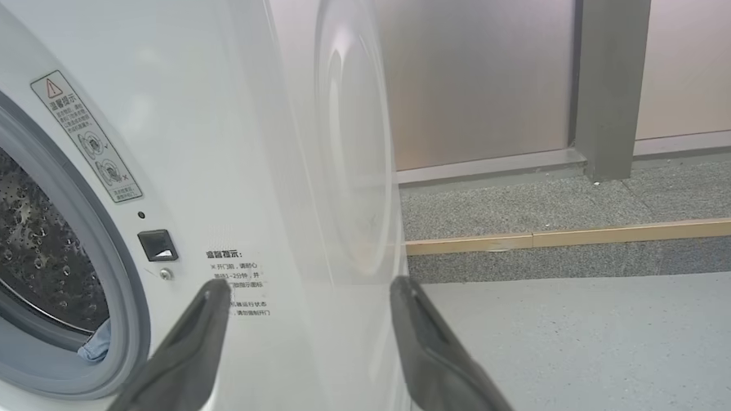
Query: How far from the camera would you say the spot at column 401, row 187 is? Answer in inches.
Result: 47.7
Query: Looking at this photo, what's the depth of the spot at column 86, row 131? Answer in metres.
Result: 0.223
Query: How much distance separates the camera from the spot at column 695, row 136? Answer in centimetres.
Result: 111.1
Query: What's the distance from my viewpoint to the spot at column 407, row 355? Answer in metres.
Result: 0.089
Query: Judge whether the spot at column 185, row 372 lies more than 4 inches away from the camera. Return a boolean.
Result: False
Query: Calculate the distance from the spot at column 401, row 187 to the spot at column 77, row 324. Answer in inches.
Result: 36.3
